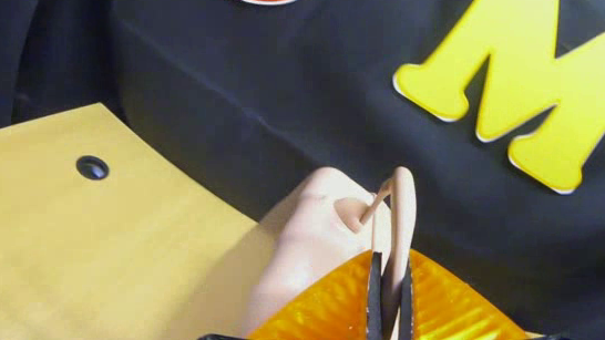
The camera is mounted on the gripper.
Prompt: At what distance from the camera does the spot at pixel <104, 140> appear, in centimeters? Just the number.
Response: 55.6

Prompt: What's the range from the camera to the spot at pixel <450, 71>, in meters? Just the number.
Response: 0.404

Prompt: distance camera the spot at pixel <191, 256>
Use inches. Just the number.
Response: 18.4

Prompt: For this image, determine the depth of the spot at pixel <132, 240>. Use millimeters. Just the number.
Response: 436

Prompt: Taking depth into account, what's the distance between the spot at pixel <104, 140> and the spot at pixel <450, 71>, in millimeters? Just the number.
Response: 576

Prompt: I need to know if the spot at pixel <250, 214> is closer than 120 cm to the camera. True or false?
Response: true

